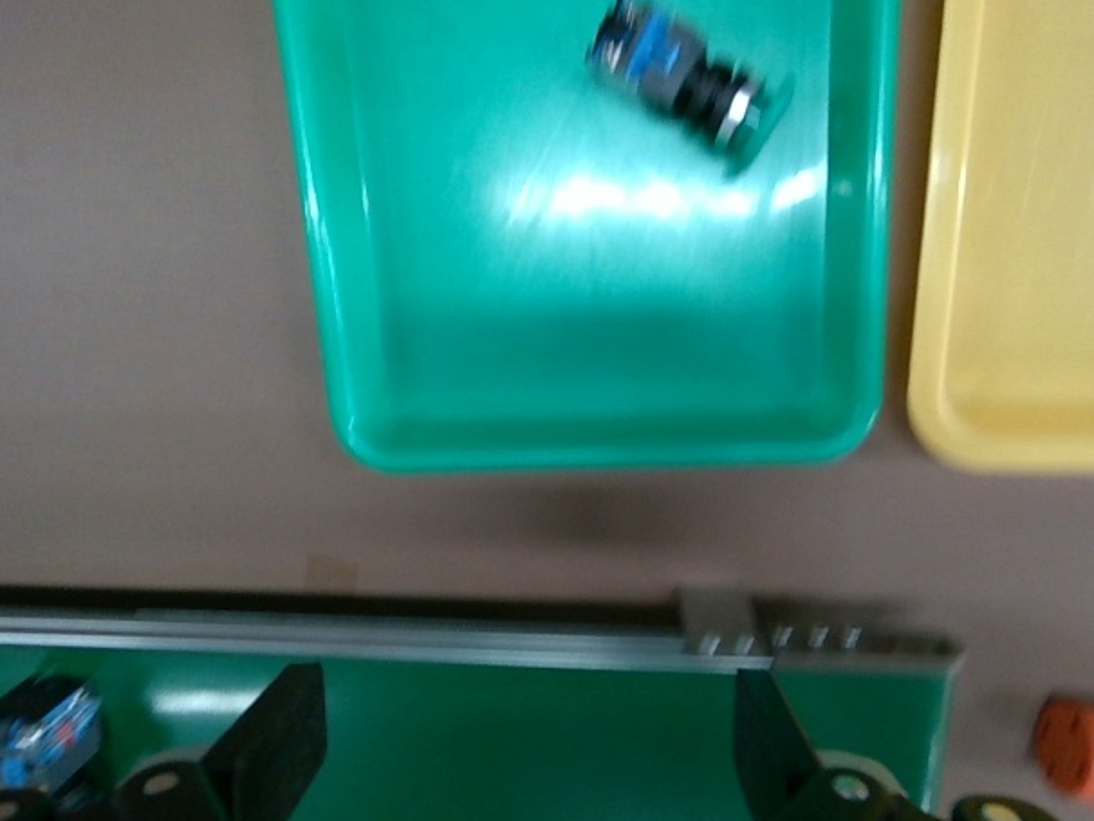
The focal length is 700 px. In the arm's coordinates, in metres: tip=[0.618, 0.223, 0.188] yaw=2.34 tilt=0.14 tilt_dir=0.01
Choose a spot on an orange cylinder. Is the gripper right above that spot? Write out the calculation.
Orange cylinder: at (1093, 746)
Spot straight below the gripper: (594, 469)
Error right in the image ≈ 0.238 m
Error up in the image ≈ -0.126 m
Image right, in the arm's axes = (cos(yaw), sin(yaw)) = (cos(2.34), sin(2.34)) = (-0.696, 0.718)
Image up, in the arm's axes = (-sin(yaw), cos(yaw)) = (-0.718, -0.696)
Move = error right * image right + error up * image up = 0.238 * (-0.696, 0.718) + (-0.126) * (-0.718, -0.696) = (-0.075, 0.259) m
New position = tip + move = (0.618, 0.223) + (-0.075, 0.259) = (0.543, 0.482) m
Length of the move = sqrt((-0.075)^2 + 0.259^2) = 0.270 m
Lined up (within 0.02 m)? 0.270 >= 0.02, so no
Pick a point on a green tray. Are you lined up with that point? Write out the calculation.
Green tray: at (555, 289)
Spot straight below the gripper: (594, 469)
Error right in the image ≈ -0.017 m
Error up in the image ≈ 0.089 m
Image right, in the arm's axes = (cos(yaw), sin(yaw)) = (cos(2.34), sin(2.34)) = (-0.696, 0.718)
Image up, in the arm's axes = (-sin(yaw), cos(yaw)) = (-0.718, -0.696)
Move = error right * image right + error up * image up = -0.017 * (-0.696, 0.718) + 0.089 * (-0.718, -0.696) = (-0.052, -0.074) m
New position = tip + move = (0.618, 0.223) + (-0.052, -0.074) = (0.566, 0.149) m
Length of the move = sqrt((-0.052)^2 + (-0.074)^2) = 0.090 m
Lined up (within 0.02 m)? 0.090 >= 0.02, so no
